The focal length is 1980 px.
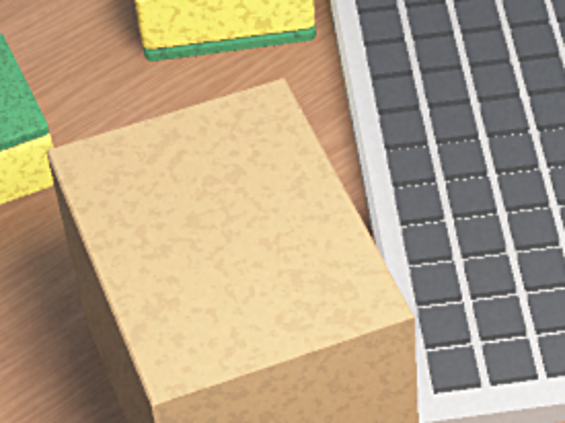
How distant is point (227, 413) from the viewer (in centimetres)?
58.3

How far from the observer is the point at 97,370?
68.9 centimetres

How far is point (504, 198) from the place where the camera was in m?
0.706

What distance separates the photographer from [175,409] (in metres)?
0.573

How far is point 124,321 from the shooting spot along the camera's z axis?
58.9 centimetres

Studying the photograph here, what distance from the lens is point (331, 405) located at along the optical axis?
1.963ft

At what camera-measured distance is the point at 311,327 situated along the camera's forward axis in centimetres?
58.2

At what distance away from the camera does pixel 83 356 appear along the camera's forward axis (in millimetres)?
694

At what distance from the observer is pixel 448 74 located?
75.1 centimetres
